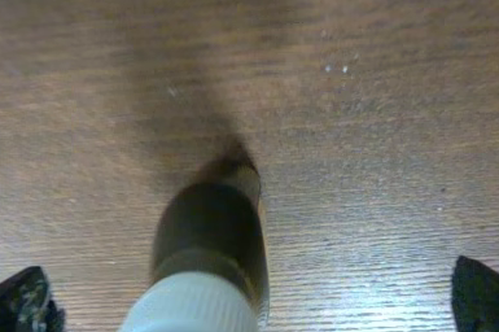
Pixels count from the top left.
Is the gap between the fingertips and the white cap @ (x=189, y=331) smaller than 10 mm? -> no
